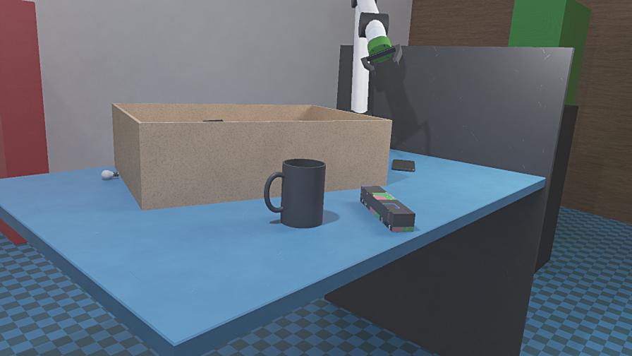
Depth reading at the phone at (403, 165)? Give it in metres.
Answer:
1.42 m
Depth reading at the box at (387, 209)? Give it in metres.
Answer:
0.86 m
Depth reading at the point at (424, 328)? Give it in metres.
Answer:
1.76 m
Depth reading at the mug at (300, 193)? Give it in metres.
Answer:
0.82 m
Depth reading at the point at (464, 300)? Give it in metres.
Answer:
1.63 m
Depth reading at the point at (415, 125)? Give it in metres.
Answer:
1.67 m
